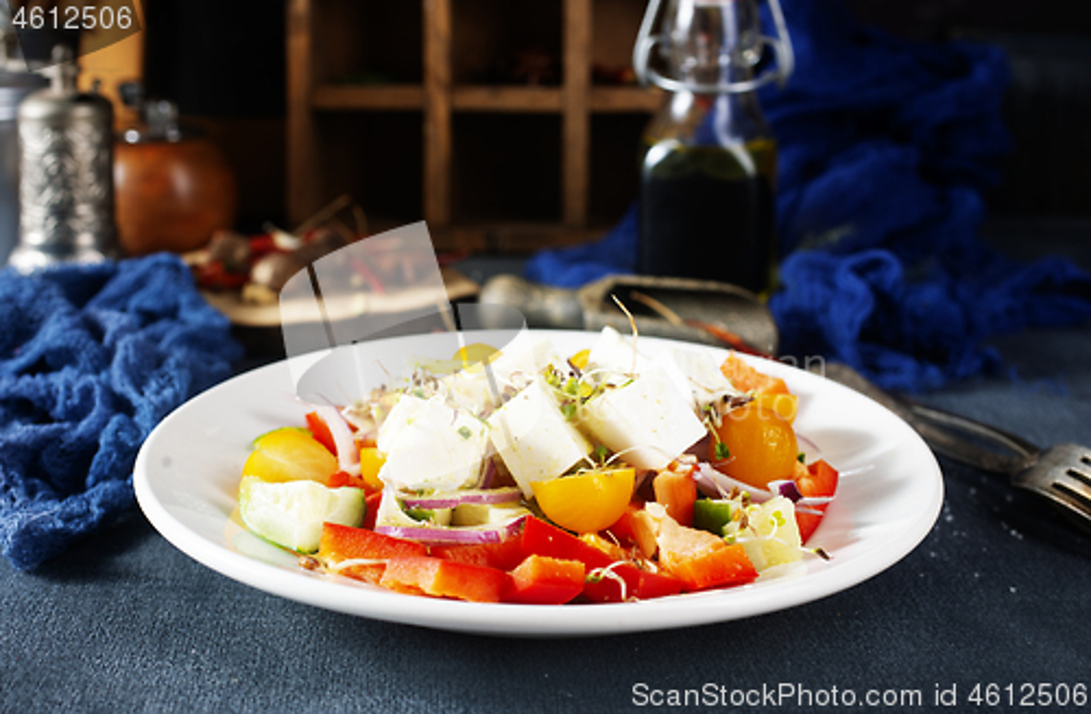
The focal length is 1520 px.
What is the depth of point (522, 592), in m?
0.445
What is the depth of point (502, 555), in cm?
47.0
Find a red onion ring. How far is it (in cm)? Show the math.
Pixel: (463, 498)
Edge pixels: (402, 501), (522, 494)
Size in the image = √((522 − 402)² + (501 − 494)²) = 120 px
Real size ≈ 3.9 cm
Distance from the camera = focal length × real size / size in the image = 1520 × 3.9 / 120 = 49.4 cm
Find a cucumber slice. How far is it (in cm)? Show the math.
Pixel: (297, 509)
Edge pixels: (238, 507), (363, 514)
Size in the image = √((363 − 238)² + (514 − 507)²) = 125 px
Real size ≈ 3.9 cm
Distance from the camera = focal length × real size / size in the image = 1520 × 3.9 / 125 = 47.4 cm
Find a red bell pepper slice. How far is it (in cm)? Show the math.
Pixel: (446, 579)
Edge pixels: (385, 570), (507, 586)
Size in the image = √((507 − 385)² + (586 − 570)²) = 123 px
Real size ≈ 3.6 cm
Distance from the camera = focal length × real size / size in the image = 1520 × 3.6 / 123 = 44.5 cm
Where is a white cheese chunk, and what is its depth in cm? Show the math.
Pixel: (644, 420)
Edge pixels: (583, 413), (703, 426)
Size in the image = √((703 − 583)² + (426 − 413)²) = 121 px
Real size ≈ 4.0 cm
Distance from the camera = focal length × real size / size in the image = 1520 × 4.0 / 121 = 50.2 cm
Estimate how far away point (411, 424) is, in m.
0.487
